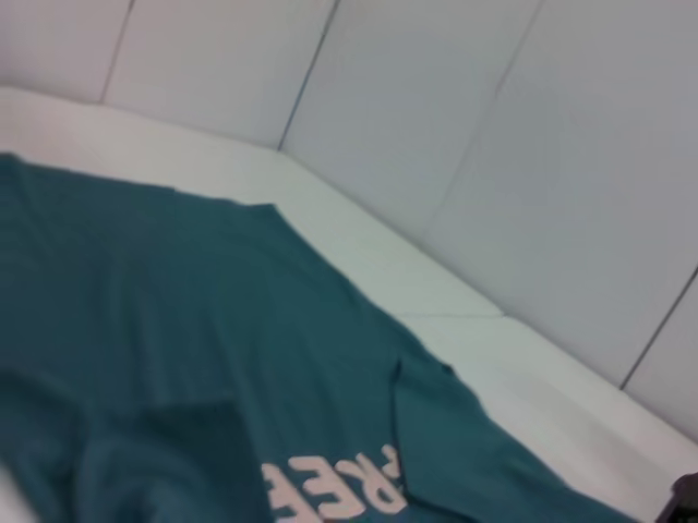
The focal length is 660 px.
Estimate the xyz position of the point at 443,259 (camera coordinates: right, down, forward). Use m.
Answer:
(0.166, -0.009, 1.086)

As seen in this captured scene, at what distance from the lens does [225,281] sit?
2.119 feet

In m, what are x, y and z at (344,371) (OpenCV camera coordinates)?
(0.002, 0.093, 0.585)

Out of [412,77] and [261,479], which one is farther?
[412,77]

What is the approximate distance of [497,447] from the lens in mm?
574

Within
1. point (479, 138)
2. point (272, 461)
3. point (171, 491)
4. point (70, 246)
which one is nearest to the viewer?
point (171, 491)

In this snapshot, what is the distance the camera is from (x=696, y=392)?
835mm

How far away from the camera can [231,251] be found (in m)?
0.728

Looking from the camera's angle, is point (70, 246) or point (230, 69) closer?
point (70, 246)

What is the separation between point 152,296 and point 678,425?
67.4cm

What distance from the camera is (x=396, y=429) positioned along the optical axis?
1.751 ft

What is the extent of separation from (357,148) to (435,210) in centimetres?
20.9

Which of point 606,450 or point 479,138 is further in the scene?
point 479,138

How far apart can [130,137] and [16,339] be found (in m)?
0.587

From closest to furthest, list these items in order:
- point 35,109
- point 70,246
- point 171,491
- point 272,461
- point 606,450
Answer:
1. point 171,491
2. point 272,461
3. point 70,246
4. point 606,450
5. point 35,109

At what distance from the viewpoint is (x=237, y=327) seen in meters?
0.572

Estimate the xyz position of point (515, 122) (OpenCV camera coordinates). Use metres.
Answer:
(0.261, -0.216, 1.008)

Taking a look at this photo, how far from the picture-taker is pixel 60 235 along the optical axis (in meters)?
0.583

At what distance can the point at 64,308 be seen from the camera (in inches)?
18.98

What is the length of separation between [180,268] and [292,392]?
0.188 metres

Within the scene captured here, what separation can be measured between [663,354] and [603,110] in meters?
0.337

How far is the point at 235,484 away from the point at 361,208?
0.853 metres

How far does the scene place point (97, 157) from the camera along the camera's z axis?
0.818 metres
